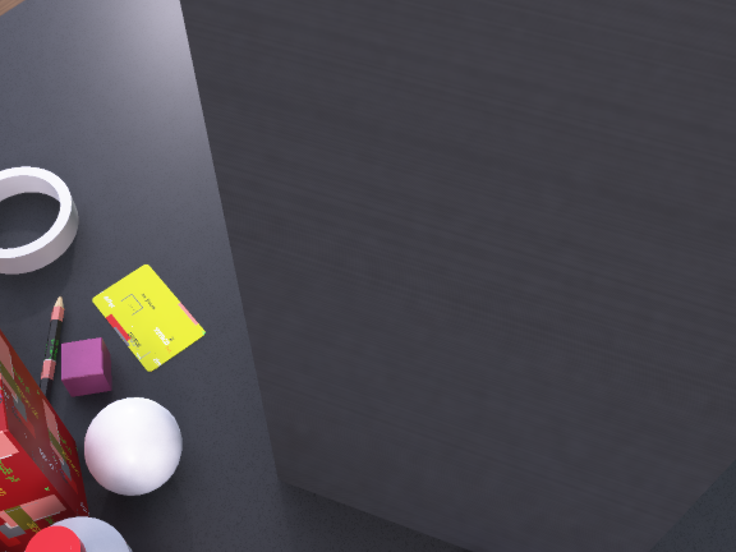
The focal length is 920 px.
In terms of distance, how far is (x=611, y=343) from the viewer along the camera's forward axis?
14.36 inches

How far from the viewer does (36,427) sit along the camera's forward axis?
551mm

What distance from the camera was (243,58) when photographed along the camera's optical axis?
301mm

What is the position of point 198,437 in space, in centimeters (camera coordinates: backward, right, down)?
(-67.7, -12.5, 11.9)

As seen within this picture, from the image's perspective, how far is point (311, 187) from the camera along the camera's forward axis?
1.143ft

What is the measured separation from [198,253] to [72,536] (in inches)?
12.27

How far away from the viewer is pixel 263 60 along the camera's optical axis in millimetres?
299

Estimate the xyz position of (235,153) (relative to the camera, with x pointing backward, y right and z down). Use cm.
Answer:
(-34.8, -5.0, -4.6)

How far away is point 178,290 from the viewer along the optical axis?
0.744 m

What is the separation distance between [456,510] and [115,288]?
0.336m

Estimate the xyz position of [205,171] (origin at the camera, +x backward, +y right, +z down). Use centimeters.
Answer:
(-80.9, -14.4, -9.2)

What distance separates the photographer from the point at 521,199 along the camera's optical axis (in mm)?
312

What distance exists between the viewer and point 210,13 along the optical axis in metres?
0.289

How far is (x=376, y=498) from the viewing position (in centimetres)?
61.9
